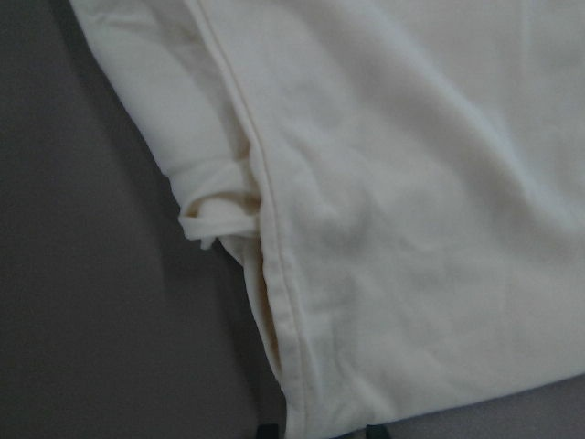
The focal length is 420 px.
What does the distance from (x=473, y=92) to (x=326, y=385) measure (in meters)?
0.122

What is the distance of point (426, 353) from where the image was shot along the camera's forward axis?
0.162 m

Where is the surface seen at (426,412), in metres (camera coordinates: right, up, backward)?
(0.052, -0.074, -0.164)

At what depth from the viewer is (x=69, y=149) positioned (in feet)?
0.485

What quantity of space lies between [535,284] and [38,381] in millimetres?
190

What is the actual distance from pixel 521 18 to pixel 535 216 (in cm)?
7.6

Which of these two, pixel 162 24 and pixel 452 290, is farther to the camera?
pixel 452 290

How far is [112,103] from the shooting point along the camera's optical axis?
0.488 ft

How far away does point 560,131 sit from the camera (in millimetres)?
167

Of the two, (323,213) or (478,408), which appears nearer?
(323,213)

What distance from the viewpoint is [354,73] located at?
0.510 ft

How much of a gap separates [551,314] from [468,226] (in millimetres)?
50

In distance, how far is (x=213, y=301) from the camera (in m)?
0.156

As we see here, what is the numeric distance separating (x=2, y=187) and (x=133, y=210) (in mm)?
45

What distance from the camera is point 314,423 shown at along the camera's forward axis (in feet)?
0.497

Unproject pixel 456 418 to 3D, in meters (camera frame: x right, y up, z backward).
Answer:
(0.065, -0.078, -0.169)

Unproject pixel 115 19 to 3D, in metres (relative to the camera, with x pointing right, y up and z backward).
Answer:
(-0.059, 0.067, -0.141)

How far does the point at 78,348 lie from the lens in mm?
151

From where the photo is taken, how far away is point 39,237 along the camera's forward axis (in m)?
0.148

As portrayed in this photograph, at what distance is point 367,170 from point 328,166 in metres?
0.015
